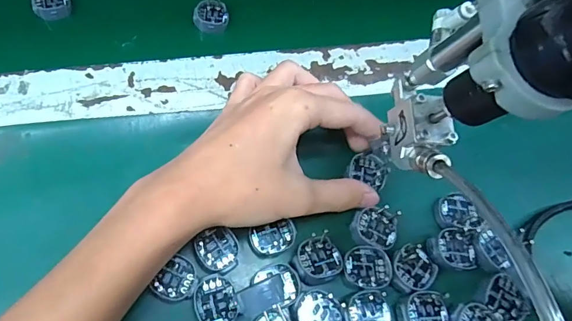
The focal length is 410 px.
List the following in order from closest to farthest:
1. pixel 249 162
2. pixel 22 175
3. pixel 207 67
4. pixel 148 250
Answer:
pixel 148 250 → pixel 249 162 → pixel 22 175 → pixel 207 67

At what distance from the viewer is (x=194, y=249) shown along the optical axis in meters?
0.248

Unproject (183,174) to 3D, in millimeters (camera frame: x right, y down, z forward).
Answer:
(-55, 7, 216)

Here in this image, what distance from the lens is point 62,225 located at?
0.816 ft

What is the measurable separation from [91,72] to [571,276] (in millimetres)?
358

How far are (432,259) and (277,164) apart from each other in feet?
0.398

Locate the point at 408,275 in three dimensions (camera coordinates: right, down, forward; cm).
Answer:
(7.3, 6.9, 27.0)

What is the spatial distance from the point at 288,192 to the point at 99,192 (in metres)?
0.126

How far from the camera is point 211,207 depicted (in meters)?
0.216

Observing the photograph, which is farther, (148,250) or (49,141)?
(49,141)

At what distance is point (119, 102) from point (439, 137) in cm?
21.0

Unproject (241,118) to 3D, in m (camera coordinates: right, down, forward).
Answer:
(-0.026, -0.024, 0.231)

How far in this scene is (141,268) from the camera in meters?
0.200

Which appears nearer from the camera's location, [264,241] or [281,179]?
[281,179]

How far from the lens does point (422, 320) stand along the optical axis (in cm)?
26.1

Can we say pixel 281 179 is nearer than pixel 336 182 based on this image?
Yes

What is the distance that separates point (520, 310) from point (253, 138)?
0.192 meters

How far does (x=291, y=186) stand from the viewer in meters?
0.233

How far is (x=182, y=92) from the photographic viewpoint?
0.972 ft

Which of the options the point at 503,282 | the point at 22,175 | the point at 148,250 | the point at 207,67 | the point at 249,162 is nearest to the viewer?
the point at 148,250

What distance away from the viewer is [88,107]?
0.277m

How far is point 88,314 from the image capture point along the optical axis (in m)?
0.184
